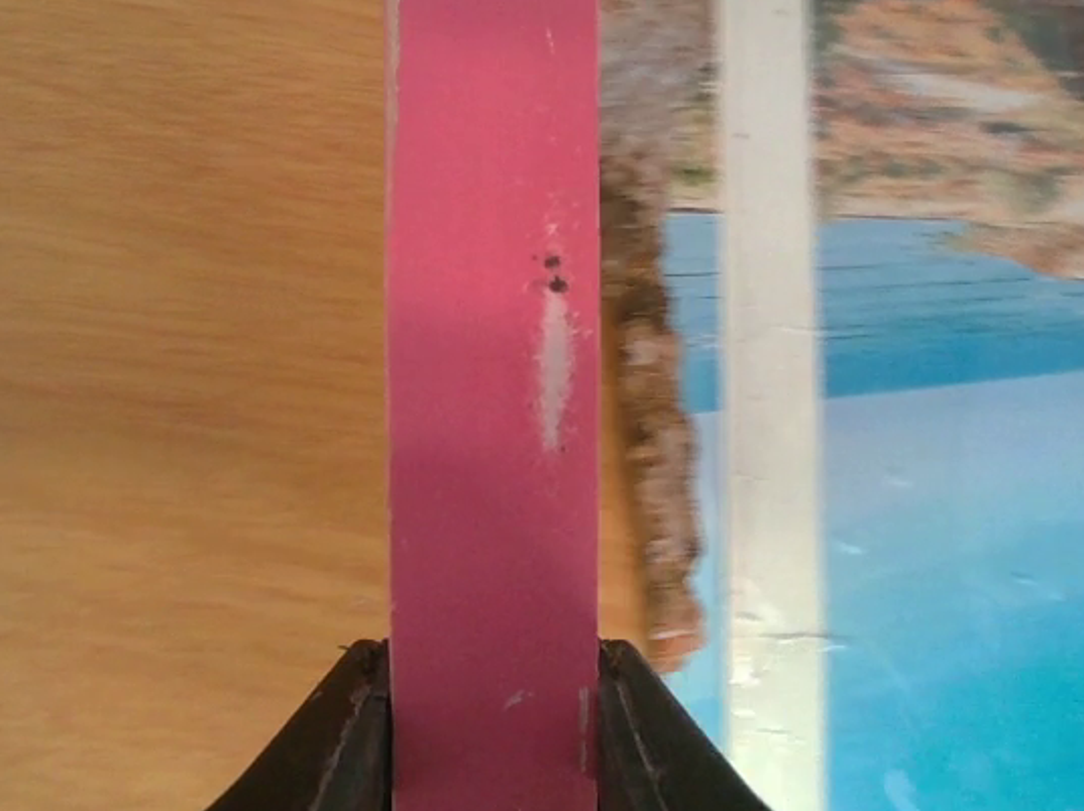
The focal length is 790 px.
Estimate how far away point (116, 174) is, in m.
0.19
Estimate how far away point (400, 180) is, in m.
0.07
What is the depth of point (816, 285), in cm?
20.0
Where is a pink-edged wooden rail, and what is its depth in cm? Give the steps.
Position in the image: (493, 126)
Edge pixels: (391, 414), (597, 412)
Apparent span = √((597 - 391)² + (414 - 412)²) = 206 px
Actual span ≈ 1.9 cm
Distance = focal length · actual span / apparent span = 790 · 1.9 / 206 = 7.3 cm
